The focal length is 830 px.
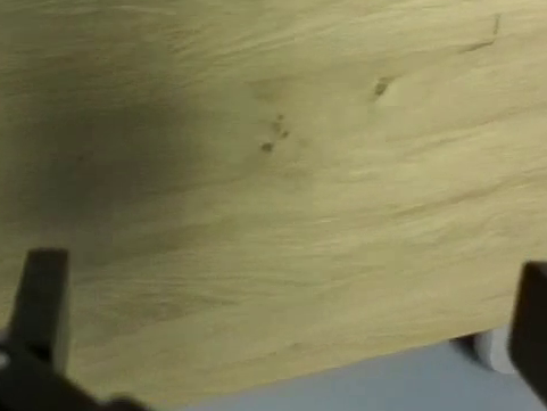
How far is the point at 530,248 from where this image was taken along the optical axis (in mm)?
708

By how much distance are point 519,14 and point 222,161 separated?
0.215 m

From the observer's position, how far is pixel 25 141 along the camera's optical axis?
1.576 ft

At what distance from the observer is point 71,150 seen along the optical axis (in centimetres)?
49.7

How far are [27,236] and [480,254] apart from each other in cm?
35.8

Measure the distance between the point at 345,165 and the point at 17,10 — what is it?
0.252m

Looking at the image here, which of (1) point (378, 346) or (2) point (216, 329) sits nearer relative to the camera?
(2) point (216, 329)

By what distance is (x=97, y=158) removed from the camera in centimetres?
50.7

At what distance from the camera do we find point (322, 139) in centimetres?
57.0

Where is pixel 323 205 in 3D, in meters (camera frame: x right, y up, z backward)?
(0.033, 0.000, -0.600)

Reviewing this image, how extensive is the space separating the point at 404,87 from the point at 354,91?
36 mm

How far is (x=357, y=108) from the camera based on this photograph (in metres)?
0.569

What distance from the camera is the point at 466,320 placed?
72.4 centimetres

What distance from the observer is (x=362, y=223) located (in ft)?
2.044

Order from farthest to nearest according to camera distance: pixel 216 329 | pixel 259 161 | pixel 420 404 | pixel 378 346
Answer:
pixel 420 404
pixel 378 346
pixel 216 329
pixel 259 161

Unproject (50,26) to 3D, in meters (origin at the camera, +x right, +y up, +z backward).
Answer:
(-0.124, 0.100, -0.452)

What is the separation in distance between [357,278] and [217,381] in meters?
0.132

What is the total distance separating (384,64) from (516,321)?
40.8 centimetres

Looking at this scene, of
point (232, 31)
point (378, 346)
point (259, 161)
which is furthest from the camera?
point (378, 346)

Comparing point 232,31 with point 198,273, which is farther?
point 198,273

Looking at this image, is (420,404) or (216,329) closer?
(216,329)

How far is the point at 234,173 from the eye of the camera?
0.555 m

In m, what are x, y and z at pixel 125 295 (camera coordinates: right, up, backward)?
(-0.102, -0.062, -0.569)
